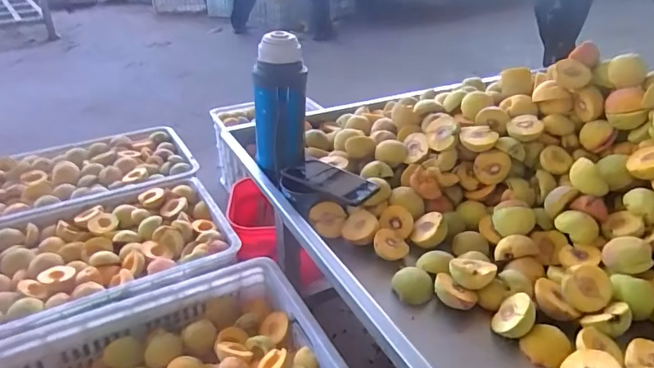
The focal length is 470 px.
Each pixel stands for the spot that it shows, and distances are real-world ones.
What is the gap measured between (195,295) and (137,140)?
2.336 feet

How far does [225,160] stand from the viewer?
1573 millimetres

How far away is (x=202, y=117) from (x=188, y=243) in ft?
5.184

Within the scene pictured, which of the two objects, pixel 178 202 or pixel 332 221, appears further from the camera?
pixel 178 202

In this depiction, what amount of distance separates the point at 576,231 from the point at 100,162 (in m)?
1.193

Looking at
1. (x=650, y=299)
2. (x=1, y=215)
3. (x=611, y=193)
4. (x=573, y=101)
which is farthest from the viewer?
(x=1, y=215)

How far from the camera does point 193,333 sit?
856 mm

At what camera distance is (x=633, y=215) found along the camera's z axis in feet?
2.259

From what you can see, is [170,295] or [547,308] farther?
[170,295]

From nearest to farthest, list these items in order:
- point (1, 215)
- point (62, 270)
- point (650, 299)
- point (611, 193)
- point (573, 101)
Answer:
point (650, 299) < point (611, 193) < point (573, 101) < point (62, 270) < point (1, 215)

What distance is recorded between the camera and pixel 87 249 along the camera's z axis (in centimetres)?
100.5

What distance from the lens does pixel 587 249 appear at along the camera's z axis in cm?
67.9

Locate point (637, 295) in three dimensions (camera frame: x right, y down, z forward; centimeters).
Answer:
(41.1, 14.7, 61.7)

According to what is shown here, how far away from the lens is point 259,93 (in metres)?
0.843

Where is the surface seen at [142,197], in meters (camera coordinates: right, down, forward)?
(-0.453, 0.032, 1.151)

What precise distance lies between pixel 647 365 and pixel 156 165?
46.05 inches

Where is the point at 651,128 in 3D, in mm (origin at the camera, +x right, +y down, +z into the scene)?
(496, -85, 709)

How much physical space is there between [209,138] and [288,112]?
1635 mm

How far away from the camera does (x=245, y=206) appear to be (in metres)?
1.258

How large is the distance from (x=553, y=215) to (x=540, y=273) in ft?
0.347

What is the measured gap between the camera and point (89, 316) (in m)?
0.824

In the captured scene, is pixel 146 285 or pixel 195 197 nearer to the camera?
pixel 146 285

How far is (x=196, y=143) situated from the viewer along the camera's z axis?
237.8 cm
